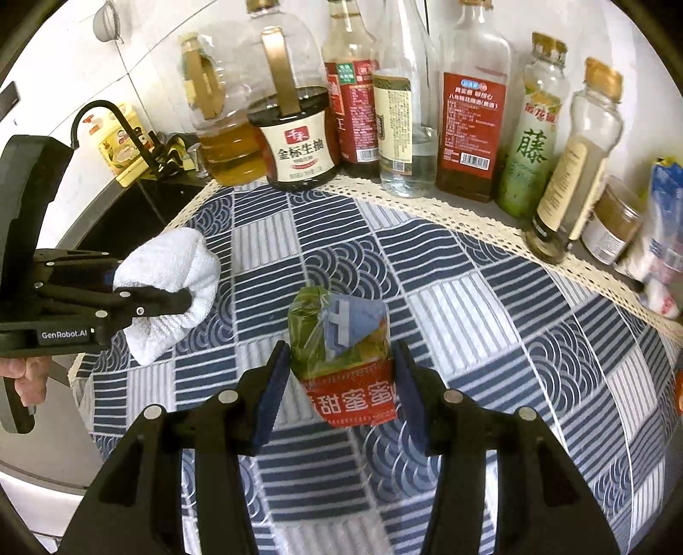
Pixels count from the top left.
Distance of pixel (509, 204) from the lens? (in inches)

9.2 in

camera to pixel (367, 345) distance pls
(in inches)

4.5 in

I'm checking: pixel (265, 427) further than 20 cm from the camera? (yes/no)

no

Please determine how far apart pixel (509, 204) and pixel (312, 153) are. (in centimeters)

22.9 cm

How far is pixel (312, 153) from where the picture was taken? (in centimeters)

27.2 cm

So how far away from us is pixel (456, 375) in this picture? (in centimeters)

16.6 cm

